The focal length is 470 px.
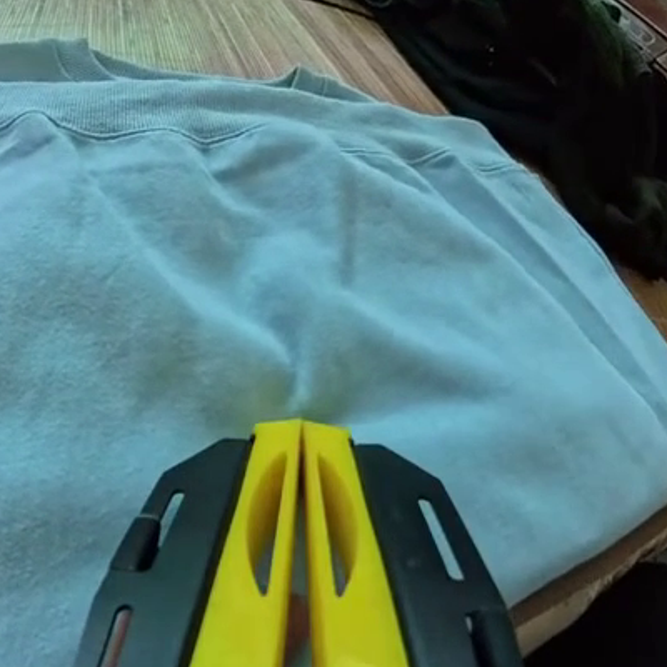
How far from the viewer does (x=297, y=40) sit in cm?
60.4

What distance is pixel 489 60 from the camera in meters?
0.798

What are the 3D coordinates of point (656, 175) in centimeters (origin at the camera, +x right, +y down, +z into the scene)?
(56.4, -30.4, 72.1)

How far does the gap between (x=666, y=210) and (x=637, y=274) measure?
0.452ft

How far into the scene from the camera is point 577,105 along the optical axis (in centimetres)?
72.3

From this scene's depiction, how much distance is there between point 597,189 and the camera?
66.7 centimetres

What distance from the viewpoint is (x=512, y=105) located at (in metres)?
0.749

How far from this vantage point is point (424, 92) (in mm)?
682

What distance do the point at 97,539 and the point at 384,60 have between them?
76.6 cm

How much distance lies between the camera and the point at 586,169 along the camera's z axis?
0.681m

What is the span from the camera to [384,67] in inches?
26.57

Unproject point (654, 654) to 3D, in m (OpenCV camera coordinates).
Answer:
(0.261, 0.229, 0.260)

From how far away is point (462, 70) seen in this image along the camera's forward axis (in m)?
0.768

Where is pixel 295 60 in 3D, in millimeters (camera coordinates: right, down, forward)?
(-40, -345, 553)
